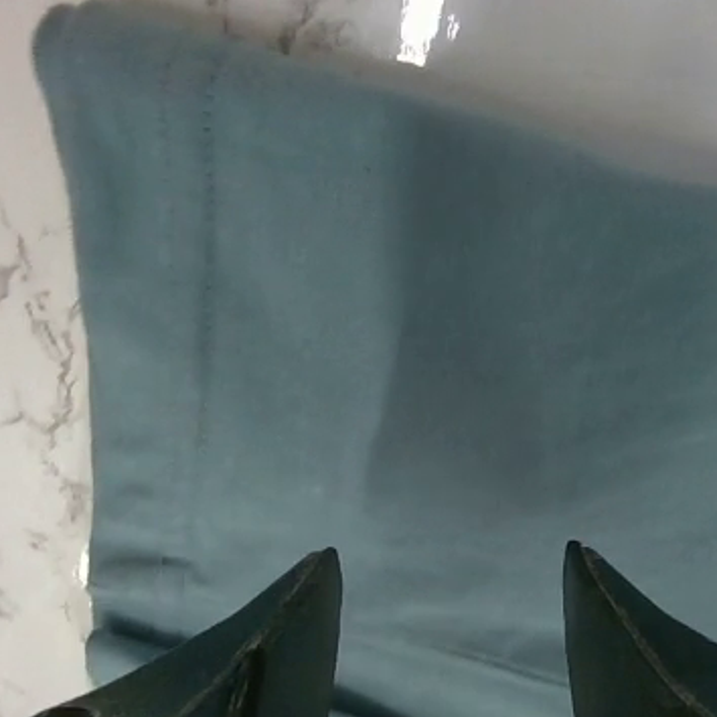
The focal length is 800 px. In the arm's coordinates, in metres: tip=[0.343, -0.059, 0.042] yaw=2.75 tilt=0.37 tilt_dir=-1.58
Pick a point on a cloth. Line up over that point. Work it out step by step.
Cloth: at (408, 335)
Where the gripper would land: (464, 504)
Gap right in the picture ≈ -0.010 m
Gap up in the picture ≈ 0.038 m
Picture right, in the arm's axes = (cos(yaw), sin(yaw)) = (cos(2.75), sin(2.75)) = (-0.924, 0.382)
Picture up, in the arm's axes = (-sin(yaw), cos(yaw)) = (-0.382, -0.924)
Move = gap right × picture right + gap up × picture up = -0.010 × (-0.924, 0.382) + 0.038 × (-0.382, -0.924) = (-0.005, -0.039) m
New position = tip + move = (0.343, -0.059) + (-0.005, -0.039) = (0.338, -0.098) m
Distance to move = √((-0.005)² + (-0.039)²) = 0.039 m
Lined up before moving (within 0.02 m)? 0.039 ≥ 0.02, so no
